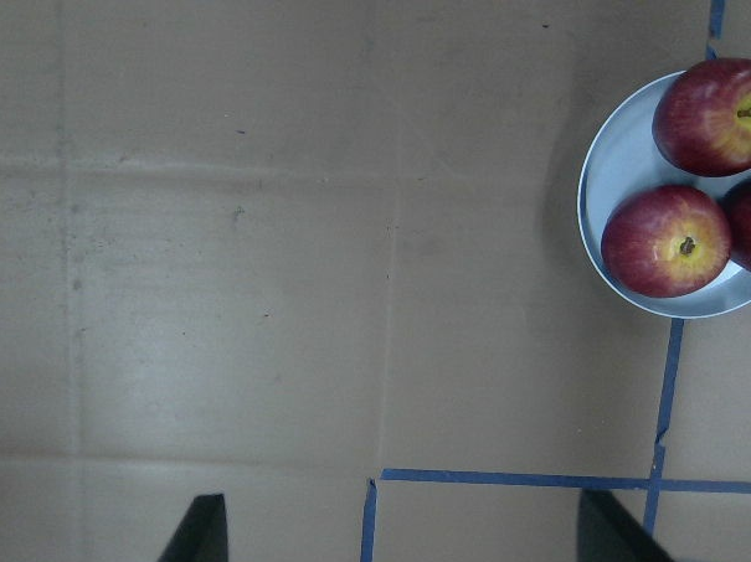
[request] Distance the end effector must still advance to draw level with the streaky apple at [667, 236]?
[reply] Approx. 22.9 centimeters.
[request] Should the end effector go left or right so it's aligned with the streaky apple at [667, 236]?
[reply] Right.
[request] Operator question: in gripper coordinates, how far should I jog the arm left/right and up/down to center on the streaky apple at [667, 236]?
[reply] 19.4 centimeters to the right / 7.8 centimeters up.
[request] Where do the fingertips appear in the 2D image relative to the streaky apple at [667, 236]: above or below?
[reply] Below.
